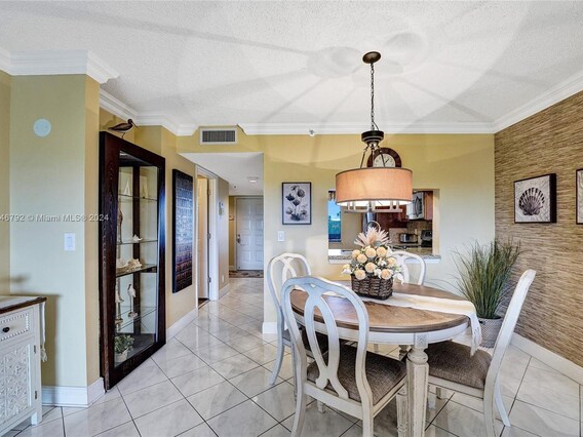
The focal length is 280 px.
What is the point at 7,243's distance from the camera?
6.70 feet

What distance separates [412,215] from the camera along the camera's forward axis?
4.77m

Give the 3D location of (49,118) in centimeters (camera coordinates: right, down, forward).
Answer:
(-169, -70, 207)

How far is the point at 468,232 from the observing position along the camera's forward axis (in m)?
3.12

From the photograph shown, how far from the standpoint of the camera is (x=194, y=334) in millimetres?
3283

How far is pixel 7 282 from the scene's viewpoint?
2038 mm

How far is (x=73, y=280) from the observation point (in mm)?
2050

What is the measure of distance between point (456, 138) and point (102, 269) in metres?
3.67

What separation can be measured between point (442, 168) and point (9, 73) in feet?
12.7

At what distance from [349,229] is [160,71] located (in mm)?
4616

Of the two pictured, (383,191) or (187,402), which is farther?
(187,402)

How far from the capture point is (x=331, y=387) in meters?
1.50

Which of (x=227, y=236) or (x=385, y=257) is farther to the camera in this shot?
(x=227, y=236)

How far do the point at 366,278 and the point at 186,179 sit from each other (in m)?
2.62

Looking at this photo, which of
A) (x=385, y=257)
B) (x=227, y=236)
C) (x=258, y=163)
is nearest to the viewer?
(x=385, y=257)

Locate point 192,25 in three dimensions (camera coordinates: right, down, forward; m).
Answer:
(-0.56, -1.11, 1.65)

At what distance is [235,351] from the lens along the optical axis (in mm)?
2839

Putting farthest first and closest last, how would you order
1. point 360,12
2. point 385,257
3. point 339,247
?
1. point 339,247
2. point 385,257
3. point 360,12

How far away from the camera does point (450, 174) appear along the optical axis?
3146mm

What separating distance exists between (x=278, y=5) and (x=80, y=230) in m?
1.92

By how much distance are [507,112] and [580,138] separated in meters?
0.78

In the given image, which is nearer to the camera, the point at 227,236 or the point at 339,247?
the point at 339,247

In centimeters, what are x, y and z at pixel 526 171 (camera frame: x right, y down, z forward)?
(233, -46, 266)
